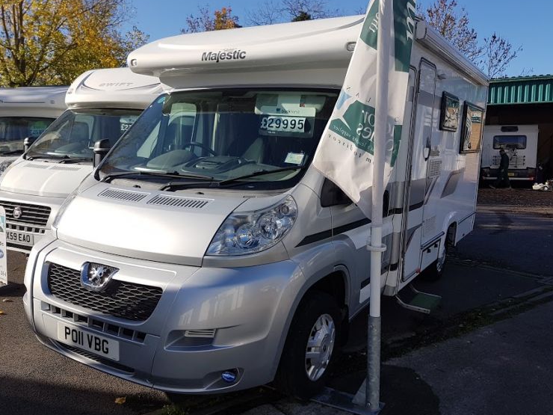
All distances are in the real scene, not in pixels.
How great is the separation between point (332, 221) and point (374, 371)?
1061 mm

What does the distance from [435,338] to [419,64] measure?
2.65 m

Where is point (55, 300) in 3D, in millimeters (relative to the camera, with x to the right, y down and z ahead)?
(-1459, 617, 3392)

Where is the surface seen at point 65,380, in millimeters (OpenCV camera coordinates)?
(-1615, 1326, 3921)

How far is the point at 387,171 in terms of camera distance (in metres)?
3.31

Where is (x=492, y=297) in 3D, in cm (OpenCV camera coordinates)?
(278, 116, 657)

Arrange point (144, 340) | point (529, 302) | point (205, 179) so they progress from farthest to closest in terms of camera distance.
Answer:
point (529, 302) > point (205, 179) > point (144, 340)

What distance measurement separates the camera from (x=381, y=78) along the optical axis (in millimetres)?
3164

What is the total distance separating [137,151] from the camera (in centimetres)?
428

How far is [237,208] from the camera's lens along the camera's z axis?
10.4 ft

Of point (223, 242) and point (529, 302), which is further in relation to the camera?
point (529, 302)

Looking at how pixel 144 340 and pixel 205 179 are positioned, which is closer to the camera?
pixel 144 340

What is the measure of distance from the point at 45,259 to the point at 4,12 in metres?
14.6

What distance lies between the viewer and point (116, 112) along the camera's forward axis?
719 cm

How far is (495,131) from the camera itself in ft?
77.8

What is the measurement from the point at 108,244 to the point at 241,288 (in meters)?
0.95

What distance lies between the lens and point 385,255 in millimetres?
4570

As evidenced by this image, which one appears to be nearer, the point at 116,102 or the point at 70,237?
the point at 70,237

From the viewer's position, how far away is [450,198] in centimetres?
650

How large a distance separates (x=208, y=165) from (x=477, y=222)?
10.5m

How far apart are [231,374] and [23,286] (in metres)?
4.15

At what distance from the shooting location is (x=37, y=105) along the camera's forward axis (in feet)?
28.0

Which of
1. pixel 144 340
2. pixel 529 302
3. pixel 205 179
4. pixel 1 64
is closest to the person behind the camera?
pixel 144 340
